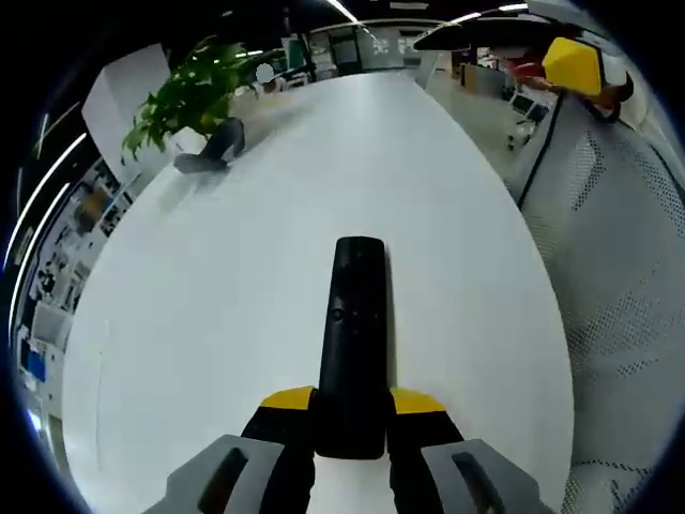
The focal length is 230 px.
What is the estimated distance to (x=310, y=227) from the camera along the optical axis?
0.214 meters

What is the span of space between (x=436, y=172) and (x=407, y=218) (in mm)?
89

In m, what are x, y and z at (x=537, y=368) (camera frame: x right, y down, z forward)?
(0.125, 0.065, 0.106)

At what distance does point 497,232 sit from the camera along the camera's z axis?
0.172m

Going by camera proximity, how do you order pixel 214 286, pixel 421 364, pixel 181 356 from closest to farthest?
pixel 421 364 → pixel 181 356 → pixel 214 286

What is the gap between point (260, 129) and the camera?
443mm

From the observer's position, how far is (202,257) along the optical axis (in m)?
0.226

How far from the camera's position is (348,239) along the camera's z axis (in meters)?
0.153

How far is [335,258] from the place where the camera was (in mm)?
152

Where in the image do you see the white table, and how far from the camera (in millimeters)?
(214,321), 173 millimeters

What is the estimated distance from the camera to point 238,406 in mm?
129

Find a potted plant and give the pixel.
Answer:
(187, 96)

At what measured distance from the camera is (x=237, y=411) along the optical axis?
0.127m

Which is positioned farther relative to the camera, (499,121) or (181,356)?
(499,121)

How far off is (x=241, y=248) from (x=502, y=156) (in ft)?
6.944

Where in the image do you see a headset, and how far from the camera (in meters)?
[214, 150], 0.380 meters

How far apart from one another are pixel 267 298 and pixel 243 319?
1.09 inches

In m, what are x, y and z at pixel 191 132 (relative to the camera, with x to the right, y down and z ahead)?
(-0.379, -0.329, 0.344)

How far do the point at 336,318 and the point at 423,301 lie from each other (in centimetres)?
6.5

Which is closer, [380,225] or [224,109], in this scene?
[380,225]
